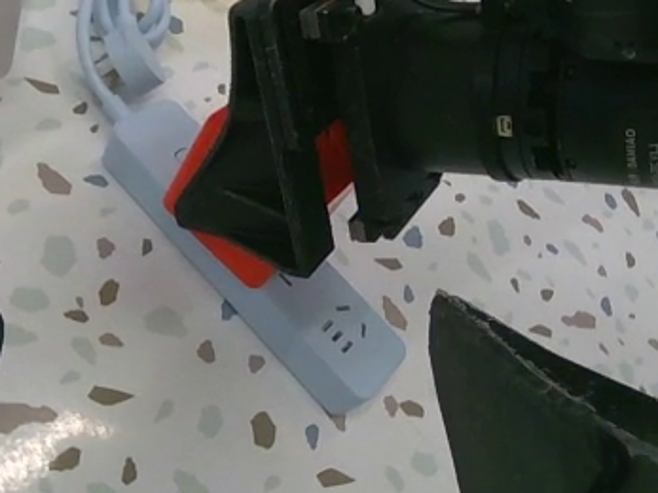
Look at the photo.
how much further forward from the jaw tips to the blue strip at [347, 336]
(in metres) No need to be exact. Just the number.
0.09
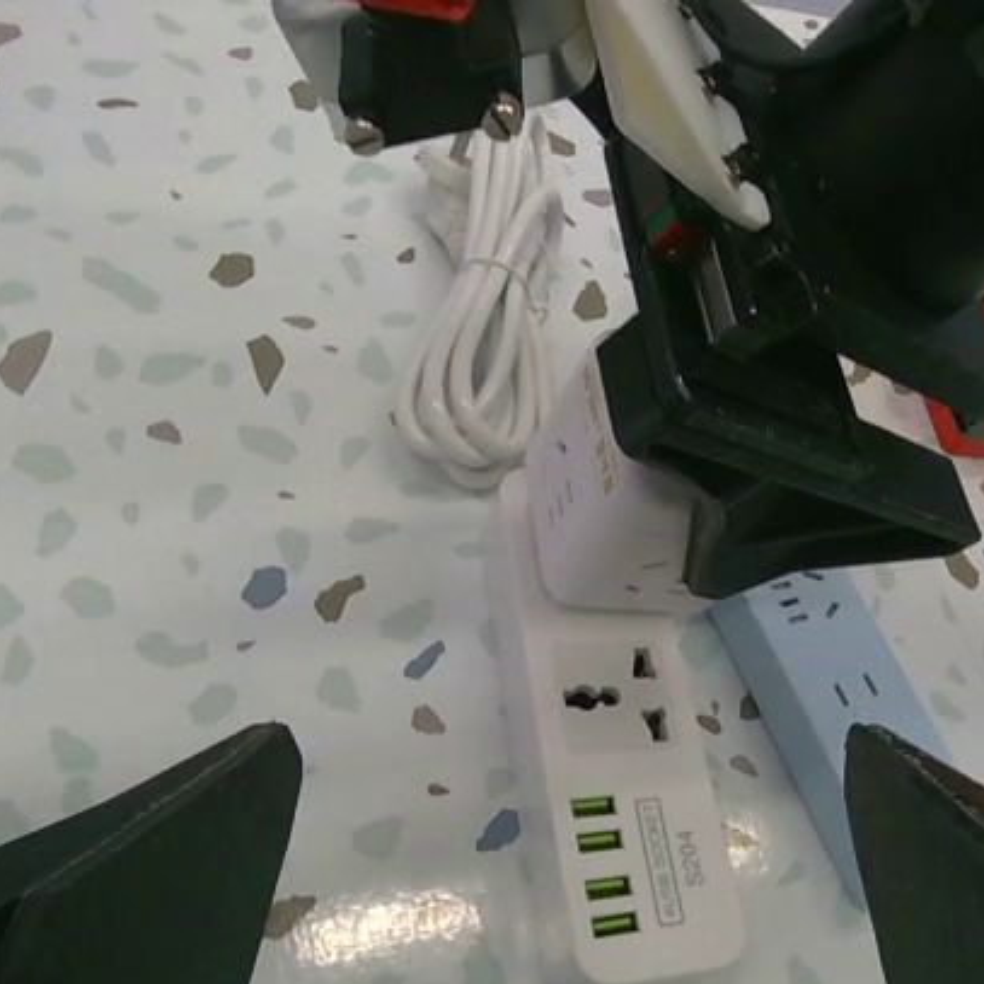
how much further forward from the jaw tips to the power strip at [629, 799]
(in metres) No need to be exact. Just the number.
0.05
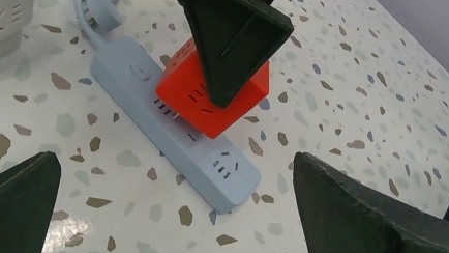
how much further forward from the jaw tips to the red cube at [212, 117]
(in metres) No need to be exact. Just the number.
0.10
